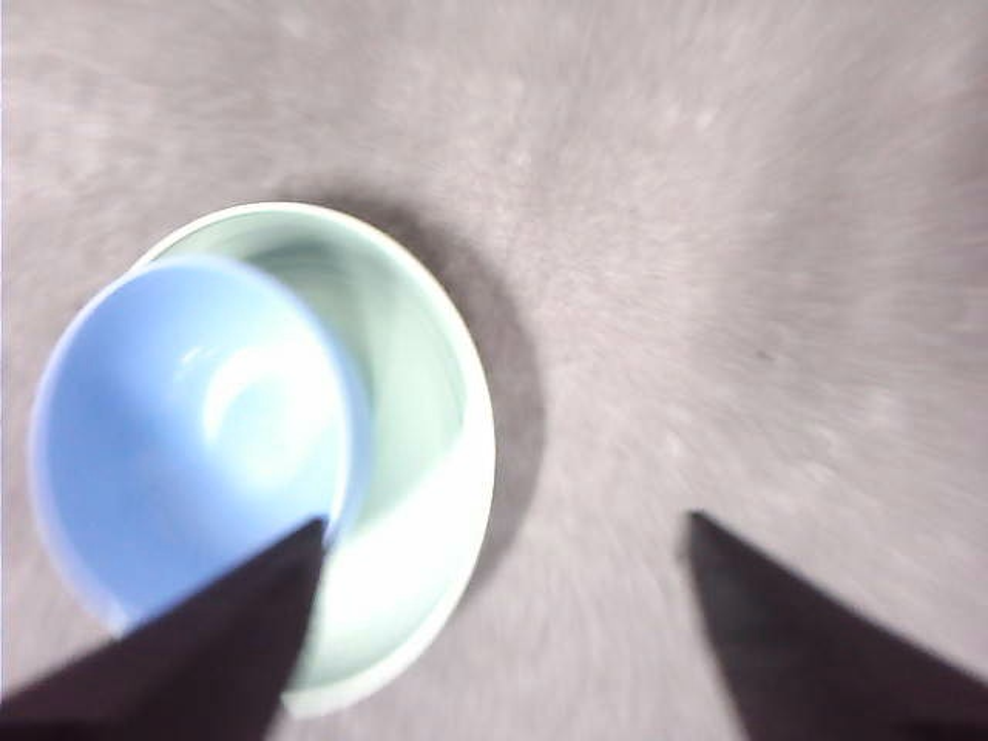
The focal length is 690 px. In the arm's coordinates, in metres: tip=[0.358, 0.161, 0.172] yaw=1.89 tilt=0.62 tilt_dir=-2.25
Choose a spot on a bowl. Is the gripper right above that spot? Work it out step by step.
Bowl: at (186, 433)
Where the gripper would land: (646, 501)
Offset right in the image ~ -0.190 m
Offset up in the image ~ 0.025 m
Image right, in the arm's axes = (cos(yaw), sin(yaw)) = (cos(1.89), sin(1.89)) = (-0.314, 0.949)
Image up, in the arm's axes = (-sin(yaw), cos(yaw)) = (-0.949, -0.314)
Move = offset right * image right + offset up * image up = -0.190 * (-0.314, 0.949) + 0.025 * (-0.949, -0.314) = (0.036, -0.188) m
Target = tip + move = (0.358, 0.161) + (0.036, -0.188) = (0.394, -0.027) m
Length of the move = sqrt(0.036**2 + (-0.188)**2) = 0.191 m
Lined up (within 0.02 m)? 0.191 >= 0.02, so no
